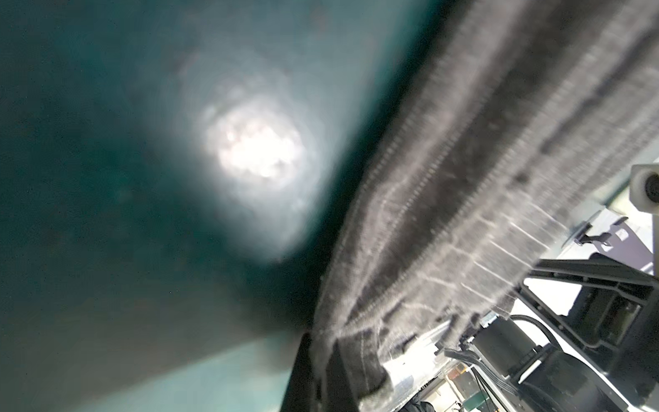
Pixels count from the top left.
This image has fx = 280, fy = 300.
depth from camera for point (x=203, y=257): Around 55 mm.
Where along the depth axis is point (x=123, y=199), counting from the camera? Somewhere near 39 mm.
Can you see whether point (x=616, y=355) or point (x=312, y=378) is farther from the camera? Point (x=616, y=355) is farther.
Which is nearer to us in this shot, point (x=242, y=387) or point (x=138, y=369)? I'd say point (x=138, y=369).
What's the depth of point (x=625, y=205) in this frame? Depth: 446 mm.
